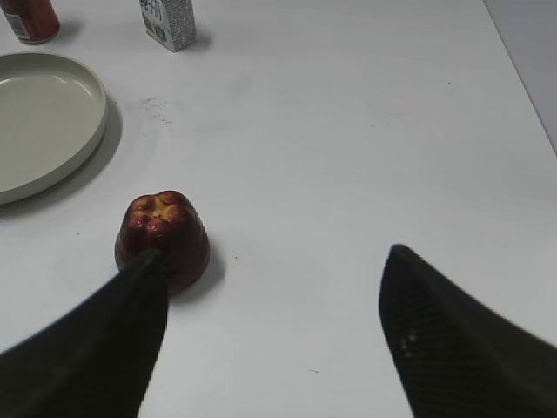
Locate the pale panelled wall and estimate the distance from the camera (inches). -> I don't see a pale panelled wall.
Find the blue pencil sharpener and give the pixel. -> I can't spot any blue pencil sharpener.
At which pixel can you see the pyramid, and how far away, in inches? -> I don't see any pyramid in this image.
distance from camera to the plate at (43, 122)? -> 18.6 inches
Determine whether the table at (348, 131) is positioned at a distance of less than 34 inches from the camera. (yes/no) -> yes
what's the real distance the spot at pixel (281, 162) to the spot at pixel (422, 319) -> 14.4 inches
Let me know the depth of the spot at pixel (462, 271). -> 14.3 inches
